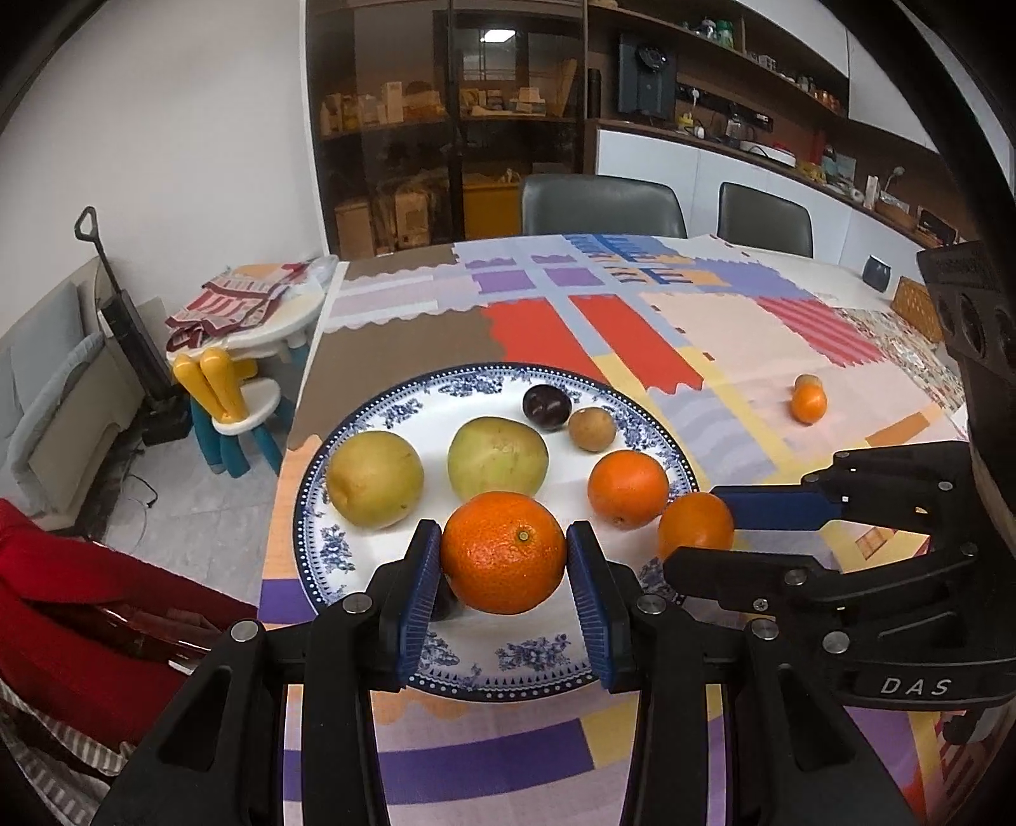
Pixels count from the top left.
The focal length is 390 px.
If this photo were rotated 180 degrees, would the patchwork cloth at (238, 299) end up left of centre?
no
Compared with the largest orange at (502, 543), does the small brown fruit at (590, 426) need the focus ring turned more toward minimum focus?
no
